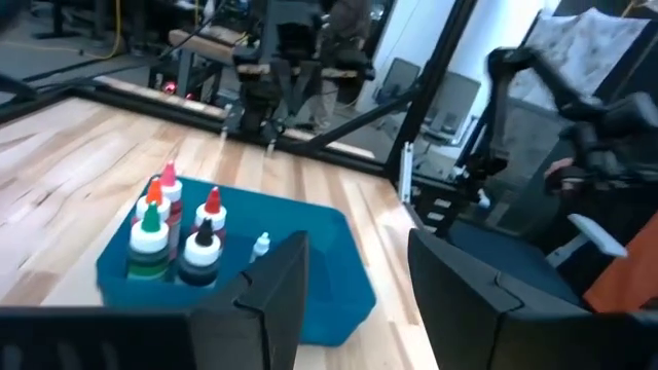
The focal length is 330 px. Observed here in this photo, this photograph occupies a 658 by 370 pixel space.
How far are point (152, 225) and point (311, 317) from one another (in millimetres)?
164

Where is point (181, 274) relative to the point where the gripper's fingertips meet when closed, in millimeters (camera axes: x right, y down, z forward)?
(-138, 55, 174)

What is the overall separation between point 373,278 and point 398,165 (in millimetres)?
421

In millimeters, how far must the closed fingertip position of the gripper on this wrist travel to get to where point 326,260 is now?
379

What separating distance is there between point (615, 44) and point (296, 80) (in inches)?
101.51

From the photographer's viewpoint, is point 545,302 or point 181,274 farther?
point 181,274

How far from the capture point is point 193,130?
2.407 ft

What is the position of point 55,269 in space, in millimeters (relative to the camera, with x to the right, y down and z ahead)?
(-272, 80, 324)

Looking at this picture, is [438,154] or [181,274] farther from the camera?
[438,154]

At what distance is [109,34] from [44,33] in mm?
745

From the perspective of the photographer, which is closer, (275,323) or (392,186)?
(275,323)

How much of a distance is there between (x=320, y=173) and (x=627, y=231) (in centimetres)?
167.2

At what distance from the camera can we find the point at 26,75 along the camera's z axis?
8.899 ft

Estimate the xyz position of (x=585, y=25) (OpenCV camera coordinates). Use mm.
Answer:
(1793, -1150, 2323)

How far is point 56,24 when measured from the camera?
3991mm

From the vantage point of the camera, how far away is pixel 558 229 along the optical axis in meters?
1.583

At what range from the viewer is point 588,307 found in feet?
5.351

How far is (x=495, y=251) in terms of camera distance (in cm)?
137.0

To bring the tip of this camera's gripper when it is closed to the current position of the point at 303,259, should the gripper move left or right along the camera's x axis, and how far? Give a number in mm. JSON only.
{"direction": "left", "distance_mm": 18}

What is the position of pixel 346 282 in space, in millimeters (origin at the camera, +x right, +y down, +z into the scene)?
(19, 113, 402)

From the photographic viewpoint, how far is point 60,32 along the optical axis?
3.972 meters

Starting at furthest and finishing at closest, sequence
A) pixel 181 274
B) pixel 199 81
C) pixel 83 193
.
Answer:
pixel 199 81, pixel 83 193, pixel 181 274

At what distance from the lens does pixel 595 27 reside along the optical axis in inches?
88.63

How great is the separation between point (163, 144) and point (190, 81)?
1695 mm

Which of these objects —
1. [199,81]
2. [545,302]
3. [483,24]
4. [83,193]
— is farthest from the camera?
[483,24]

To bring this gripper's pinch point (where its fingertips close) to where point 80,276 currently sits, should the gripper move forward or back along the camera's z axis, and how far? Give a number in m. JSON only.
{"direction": "forward", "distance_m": 0.217}

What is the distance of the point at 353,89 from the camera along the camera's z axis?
517mm
